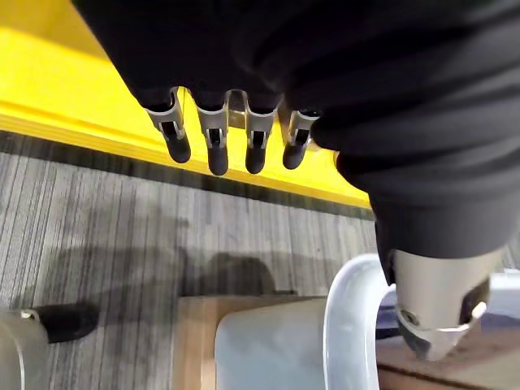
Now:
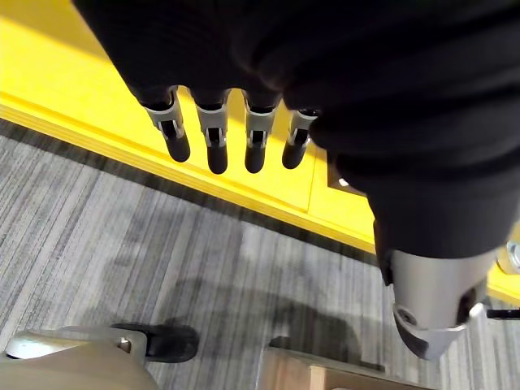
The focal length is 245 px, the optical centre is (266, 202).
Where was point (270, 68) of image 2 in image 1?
on the gripper
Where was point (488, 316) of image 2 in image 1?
hidden
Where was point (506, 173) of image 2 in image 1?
on the gripper
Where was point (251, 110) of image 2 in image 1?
on the gripper
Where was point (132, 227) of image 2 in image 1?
out of view
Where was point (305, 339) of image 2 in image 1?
[218, 282]
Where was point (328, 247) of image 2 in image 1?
[233, 192]
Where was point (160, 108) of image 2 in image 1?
on the gripper
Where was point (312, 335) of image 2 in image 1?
[226, 277]
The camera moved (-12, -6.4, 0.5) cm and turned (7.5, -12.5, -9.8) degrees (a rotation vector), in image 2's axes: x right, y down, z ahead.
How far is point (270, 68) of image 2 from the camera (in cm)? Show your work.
Match in image 1: it moves with the camera, so can't triangulate
Depth ≈ 6.2 cm
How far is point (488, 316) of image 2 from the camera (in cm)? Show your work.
Match in image 1: hidden, so can't triangulate
Depth ≈ 89.2 cm
